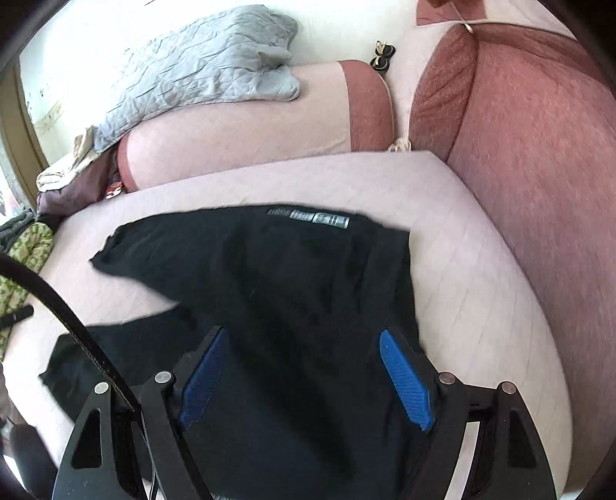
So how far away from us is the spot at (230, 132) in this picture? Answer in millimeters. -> Estimated at 464 millimeters.
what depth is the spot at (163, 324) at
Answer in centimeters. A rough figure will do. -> Estimated at 22 centimeters.
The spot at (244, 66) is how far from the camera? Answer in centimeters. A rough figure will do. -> It's roughly 35 centimeters from the lens.
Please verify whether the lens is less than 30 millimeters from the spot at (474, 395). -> no
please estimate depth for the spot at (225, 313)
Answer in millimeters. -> Maybe 223 millimeters.
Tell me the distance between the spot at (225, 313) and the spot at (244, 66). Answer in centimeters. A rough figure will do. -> Just about 48 centimeters.
